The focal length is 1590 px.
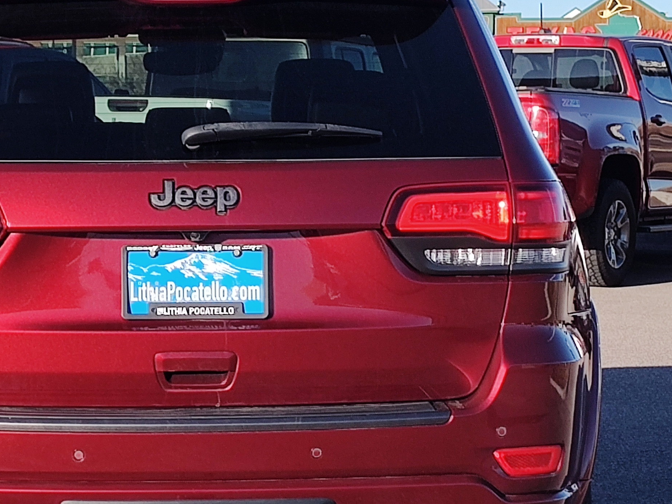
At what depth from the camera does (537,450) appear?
3398 mm

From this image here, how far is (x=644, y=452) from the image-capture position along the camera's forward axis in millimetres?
6483

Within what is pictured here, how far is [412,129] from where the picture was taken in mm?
3432

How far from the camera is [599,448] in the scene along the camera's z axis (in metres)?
6.61

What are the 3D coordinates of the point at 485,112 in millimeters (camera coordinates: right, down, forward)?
(320, -299, 3487)

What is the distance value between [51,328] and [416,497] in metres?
0.83

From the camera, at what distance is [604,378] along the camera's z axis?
8.41 metres

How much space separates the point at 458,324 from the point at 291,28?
2.51 feet

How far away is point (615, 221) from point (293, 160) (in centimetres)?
928

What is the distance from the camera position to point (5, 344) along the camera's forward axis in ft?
10.5

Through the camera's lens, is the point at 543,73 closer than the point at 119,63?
No

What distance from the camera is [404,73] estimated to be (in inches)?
138

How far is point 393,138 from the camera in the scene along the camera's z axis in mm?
3404

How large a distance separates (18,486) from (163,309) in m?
0.47

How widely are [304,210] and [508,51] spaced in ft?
32.4

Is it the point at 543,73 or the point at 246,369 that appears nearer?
the point at 246,369

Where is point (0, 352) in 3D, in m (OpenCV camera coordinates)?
(-0.68, 0.20, 3.20)

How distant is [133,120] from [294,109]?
347 mm

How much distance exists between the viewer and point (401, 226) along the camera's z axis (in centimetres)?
332

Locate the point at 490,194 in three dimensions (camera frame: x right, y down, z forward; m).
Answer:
(0.32, -0.12, 3.38)
